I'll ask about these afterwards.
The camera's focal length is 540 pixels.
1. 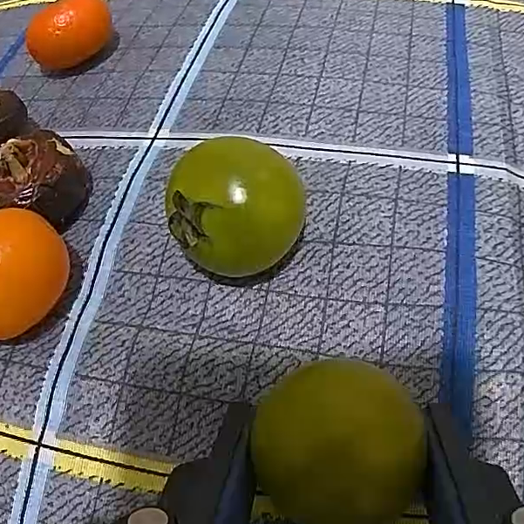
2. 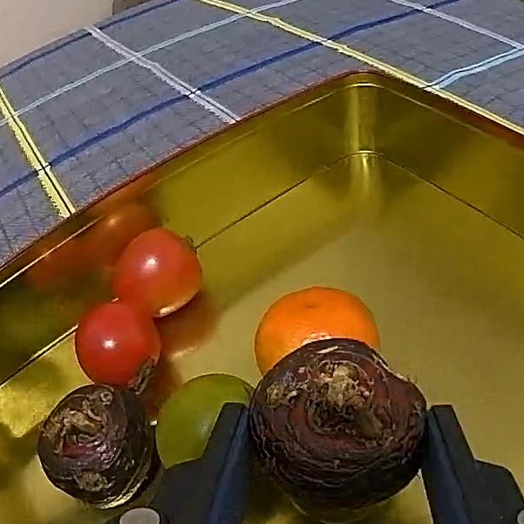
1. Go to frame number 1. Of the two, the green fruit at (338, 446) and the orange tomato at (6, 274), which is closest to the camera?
The green fruit.
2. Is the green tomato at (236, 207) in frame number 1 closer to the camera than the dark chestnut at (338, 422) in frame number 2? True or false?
False.
